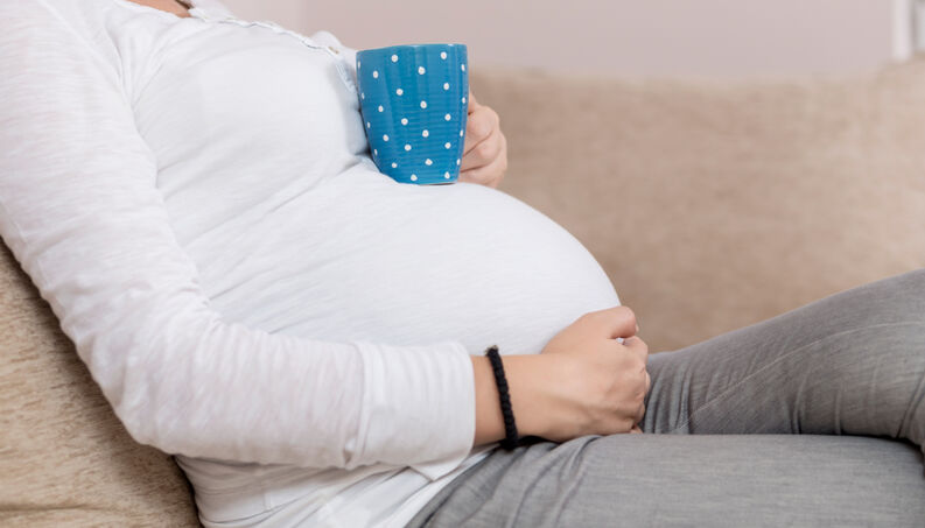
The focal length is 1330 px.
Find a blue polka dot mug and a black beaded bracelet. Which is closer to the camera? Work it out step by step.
Blue polka dot mug: pixel (415, 110), depth ~ 98.8 cm
Black beaded bracelet: pixel (503, 399), depth ~ 87.3 cm
Compare the depths: 87.3 < 98.8
Closer: black beaded bracelet
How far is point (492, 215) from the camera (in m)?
1.021
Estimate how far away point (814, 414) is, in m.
0.913
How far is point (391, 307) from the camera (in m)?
0.921
